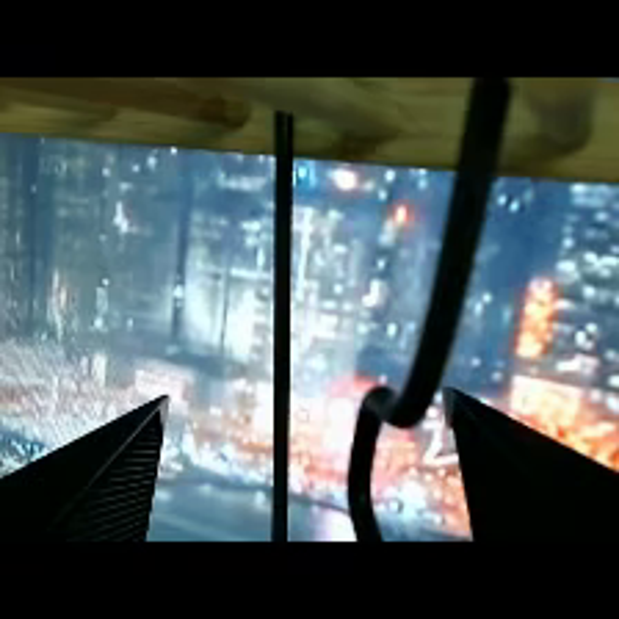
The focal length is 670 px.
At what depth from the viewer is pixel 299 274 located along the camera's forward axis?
0.532 ft

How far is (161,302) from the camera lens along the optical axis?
0.182m

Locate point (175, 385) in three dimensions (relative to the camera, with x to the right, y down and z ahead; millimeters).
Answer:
(-31, 18, 185)

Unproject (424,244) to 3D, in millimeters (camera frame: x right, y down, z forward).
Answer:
(30, -17, 148)

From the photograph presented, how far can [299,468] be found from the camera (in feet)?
0.560

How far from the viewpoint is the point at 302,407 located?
0.168 meters

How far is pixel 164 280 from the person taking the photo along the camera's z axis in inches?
7.11

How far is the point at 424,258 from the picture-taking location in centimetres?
14.8

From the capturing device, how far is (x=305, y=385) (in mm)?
166

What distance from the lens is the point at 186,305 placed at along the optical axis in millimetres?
179

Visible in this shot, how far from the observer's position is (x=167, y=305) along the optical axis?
7.15 inches
